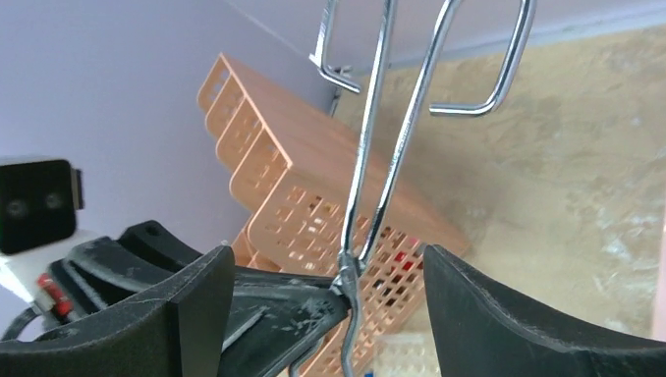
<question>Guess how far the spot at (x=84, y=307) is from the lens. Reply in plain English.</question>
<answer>Measured from the camera, the spot at (x=84, y=307) is 17.6 centimeters away.</answer>
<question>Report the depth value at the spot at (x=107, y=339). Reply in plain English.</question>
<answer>In this image, the depth of the spot at (x=107, y=339) is roughly 6.8 centimeters.</answer>
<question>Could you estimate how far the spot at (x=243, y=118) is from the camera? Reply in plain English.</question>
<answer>The camera is separated from the spot at (x=243, y=118) by 48.8 centimeters.</answer>
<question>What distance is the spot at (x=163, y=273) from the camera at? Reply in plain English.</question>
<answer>From the viewpoint of this photo, the spot at (x=163, y=273) is 19.0 centimeters away.</answer>
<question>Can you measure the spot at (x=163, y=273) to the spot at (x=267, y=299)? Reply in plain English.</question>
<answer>The spot at (x=163, y=273) and the spot at (x=267, y=299) are 5.1 centimeters apart.</answer>
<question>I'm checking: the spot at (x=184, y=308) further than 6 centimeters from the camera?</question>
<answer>Yes</answer>
